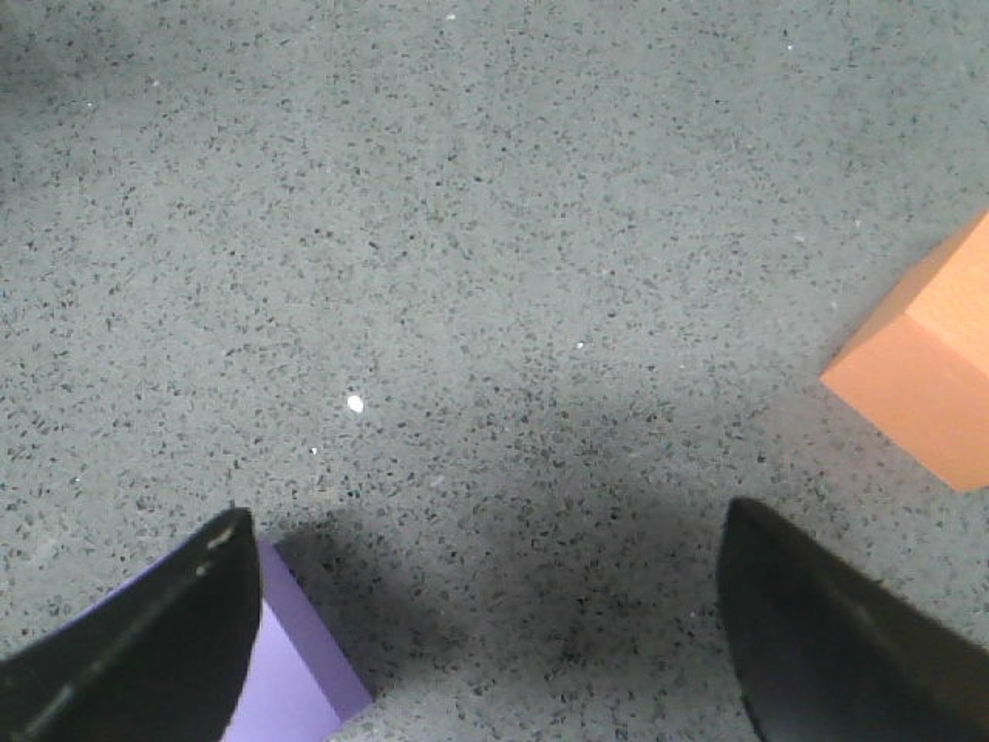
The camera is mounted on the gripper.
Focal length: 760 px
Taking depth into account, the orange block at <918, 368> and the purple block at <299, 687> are 0.197 m apart.
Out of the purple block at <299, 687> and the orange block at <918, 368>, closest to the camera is the purple block.
